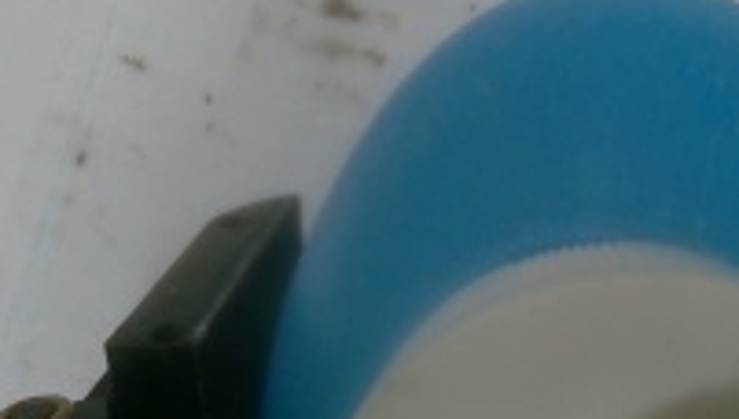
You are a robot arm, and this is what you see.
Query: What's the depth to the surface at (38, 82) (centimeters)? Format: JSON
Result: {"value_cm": 23.8}
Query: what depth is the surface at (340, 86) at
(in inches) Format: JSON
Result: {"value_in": 8.8}
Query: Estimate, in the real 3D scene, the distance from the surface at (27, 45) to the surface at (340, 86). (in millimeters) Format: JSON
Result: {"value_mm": 90}
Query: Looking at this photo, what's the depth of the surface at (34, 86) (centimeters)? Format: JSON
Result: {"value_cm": 23.9}
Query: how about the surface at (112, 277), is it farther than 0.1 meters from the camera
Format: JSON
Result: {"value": true}
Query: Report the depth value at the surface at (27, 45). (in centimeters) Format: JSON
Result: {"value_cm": 23.8}
